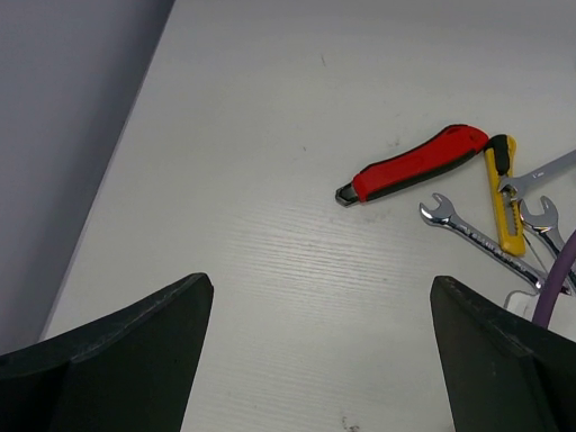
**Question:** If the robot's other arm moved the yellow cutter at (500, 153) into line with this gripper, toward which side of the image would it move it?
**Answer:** Left.

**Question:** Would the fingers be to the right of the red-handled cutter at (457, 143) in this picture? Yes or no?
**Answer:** No.

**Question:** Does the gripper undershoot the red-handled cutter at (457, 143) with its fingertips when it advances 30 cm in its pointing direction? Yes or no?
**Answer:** No.

